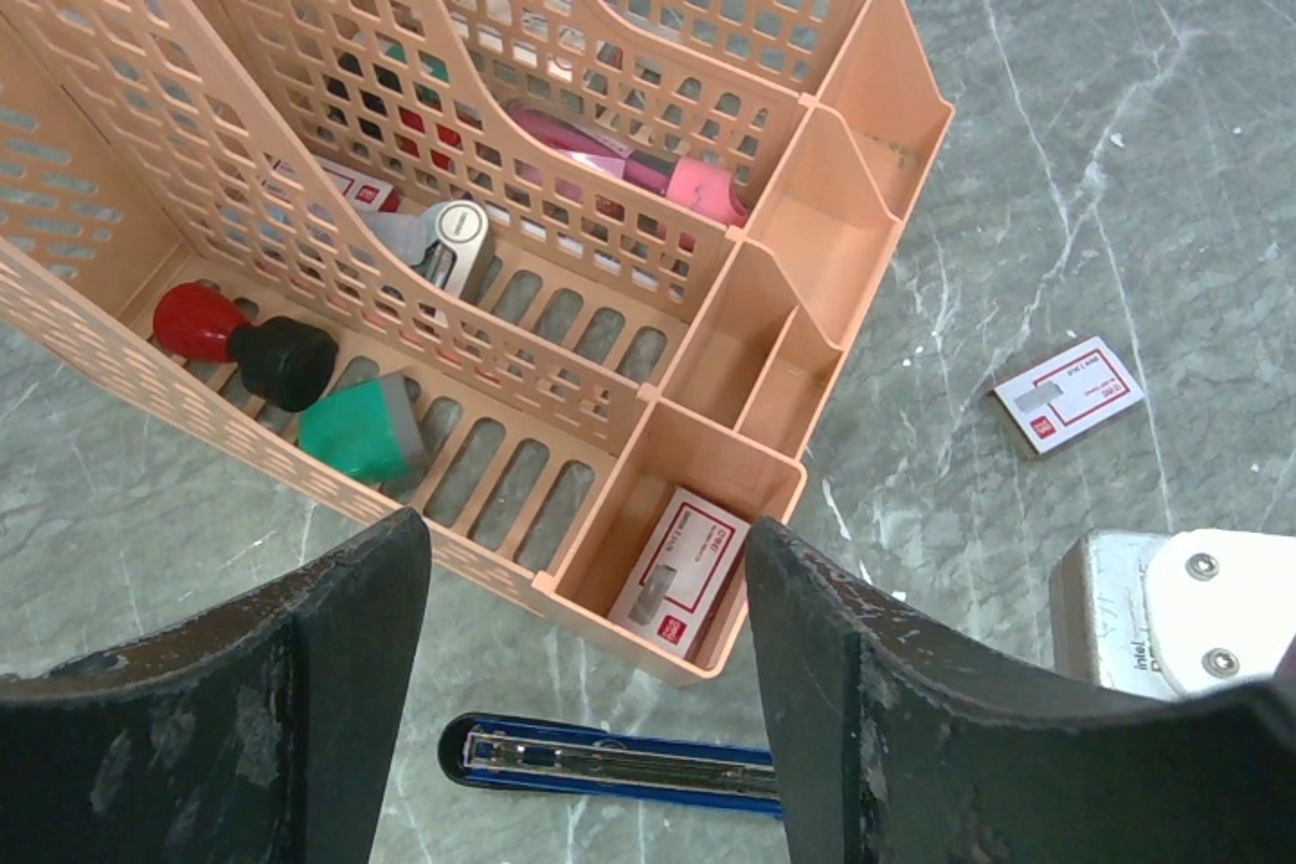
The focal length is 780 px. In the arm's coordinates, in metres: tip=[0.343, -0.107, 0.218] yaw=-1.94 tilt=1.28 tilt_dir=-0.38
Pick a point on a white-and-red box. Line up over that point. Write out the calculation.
White-and-red box: at (1077, 387)
Where the gripper would land: (586, 631)
Offset right in the picture ≈ 0.241 m
Offset up in the picture ≈ 0.132 m
Picture right, in the arm's axes = (cos(yaw), sin(yaw)) = (cos(-1.94), sin(-1.94)) = (-0.361, -0.933)
Picture up, in the arm's axes = (-sin(yaw), cos(yaw)) = (0.933, -0.361)
Move = offset right × picture right + offset up × picture up = 0.241 × (-0.361, -0.933) + 0.132 × (0.933, -0.361) = (0.036, -0.273) m
Goal = tip + move = (0.343, -0.107) + (0.036, -0.273) = (0.379, -0.380) m
Distance to move = √(0.036² + (-0.273)²) = 0.275 m
Already lined up (within 0.02 m)? 0.275 ≥ 0.02, so no
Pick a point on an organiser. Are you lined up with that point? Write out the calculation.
Organiser: at (71, 179)
Where the gripper would land: (586, 631)
Offset right in the picture ≈ -0.217 m
Offset up in the picture ≈ 0.175 m
Picture right, in the arm's axes = (cos(yaw), sin(yaw)) = (cos(-1.94), sin(-1.94)) = (-0.361, -0.933)
Picture up, in the arm's axes = (-sin(yaw), cos(yaw)) = (0.933, -0.361)
Move = offset right × picture right + offset up × picture up = -0.217 × (-0.361, -0.933) + 0.175 × (0.933, -0.361) = (0.242, 0.139) m
Goal = tip + move = (0.343, -0.107) + (0.242, 0.139) = (0.585, 0.032) m
Distance to move = √(0.242² + 0.139²) = 0.279 m
Lined up (within 0.02 m)? 0.279 ≥ 0.02, so no
